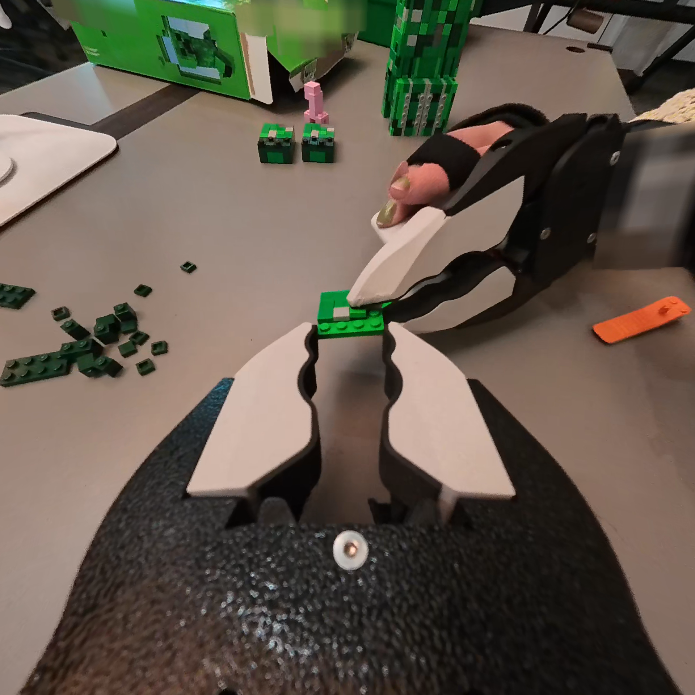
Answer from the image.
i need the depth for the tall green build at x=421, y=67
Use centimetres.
Looks like 30.6 centimetres.
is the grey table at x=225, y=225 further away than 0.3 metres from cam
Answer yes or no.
no
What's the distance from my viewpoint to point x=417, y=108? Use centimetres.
Roughly 32.5 centimetres.
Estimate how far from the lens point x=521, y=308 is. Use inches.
It's about 8.4 inches away.
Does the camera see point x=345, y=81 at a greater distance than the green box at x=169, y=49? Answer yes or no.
yes
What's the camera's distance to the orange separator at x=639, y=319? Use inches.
It's about 8.0 inches away.
